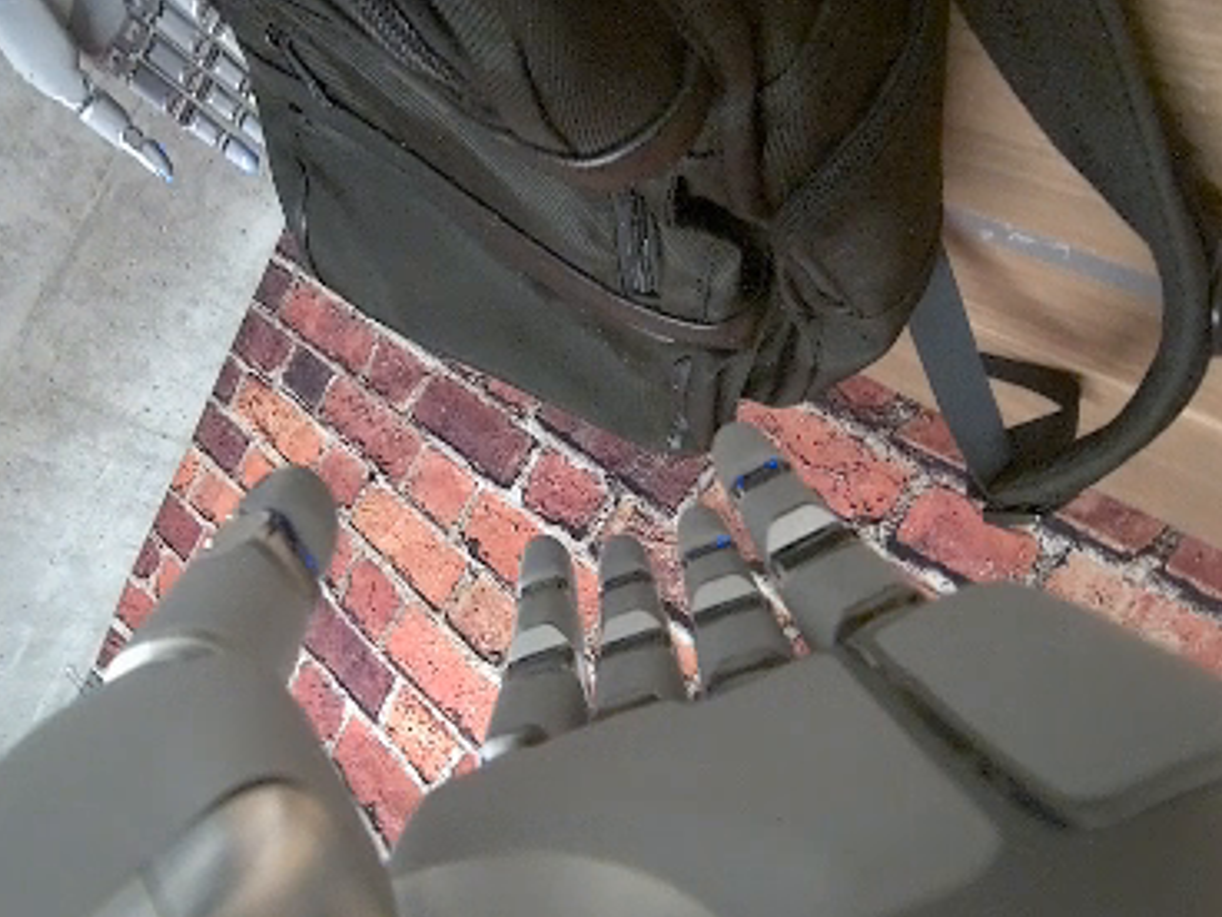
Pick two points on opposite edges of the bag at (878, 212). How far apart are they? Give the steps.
Actual size ≈ 41.6 cm
Opposite edges: (287, 212), (1200, 212)
Size in the image = 1200 − 287 = 913 px
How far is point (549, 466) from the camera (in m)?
0.74
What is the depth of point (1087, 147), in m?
0.25
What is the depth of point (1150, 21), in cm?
21.4
